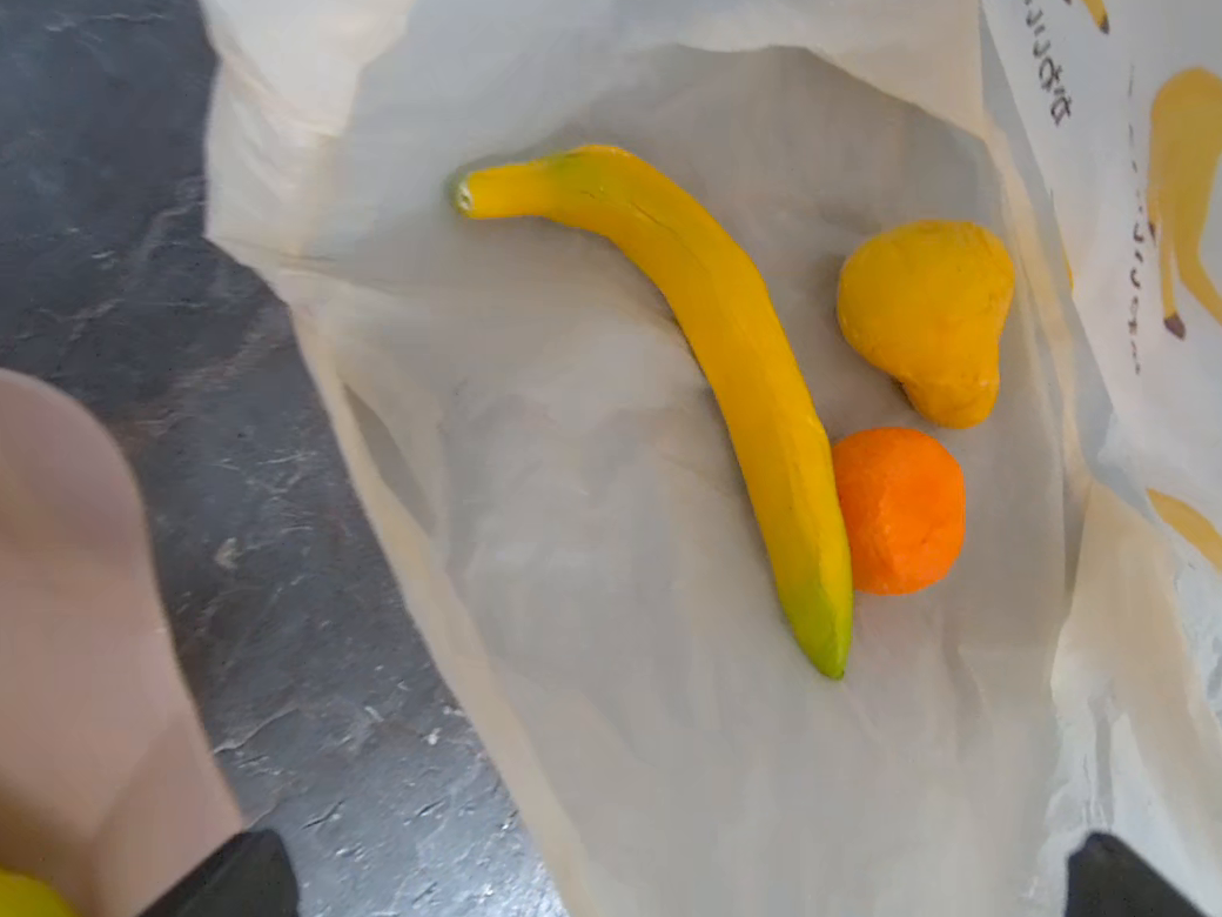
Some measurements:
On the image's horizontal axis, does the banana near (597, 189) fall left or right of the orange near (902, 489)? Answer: left
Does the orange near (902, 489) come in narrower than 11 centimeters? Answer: Yes.
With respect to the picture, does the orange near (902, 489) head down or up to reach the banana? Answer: up
